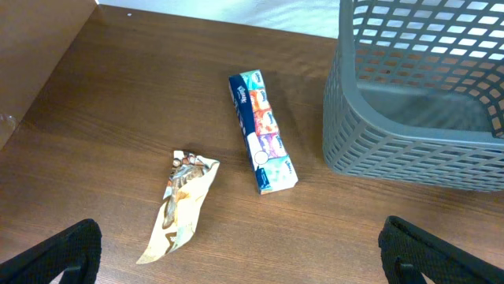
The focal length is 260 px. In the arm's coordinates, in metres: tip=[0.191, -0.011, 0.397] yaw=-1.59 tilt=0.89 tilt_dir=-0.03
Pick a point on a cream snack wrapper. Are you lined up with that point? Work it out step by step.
Cream snack wrapper: pixel (194, 168)
Where the gripper would land, going straight down: (247, 255)
Error right in the image: about -0.101 m
Error up in the image: about 0.147 m
Image right, in the arm's axes = (cos(yaw), sin(yaw)) = (cos(-1.59), sin(-1.59)) = (-0.019, -1.000)
Image up, in the arm's axes = (-sin(yaw), cos(yaw)) = (1.000, -0.019)
Move = error right * image right + error up * image up = -0.101 * (-0.019, -1.000) + 0.147 * (1.000, -0.019) = (0.149, 0.098) m
Target = tip + move = (0.191, -0.011) + (0.149, 0.098) = (0.340, 0.087) m
Length of the move = sqrt(0.149^2 + 0.098^2) = 0.178 m
Lined up (within 0.02 m)? 0.178 >= 0.02, so no
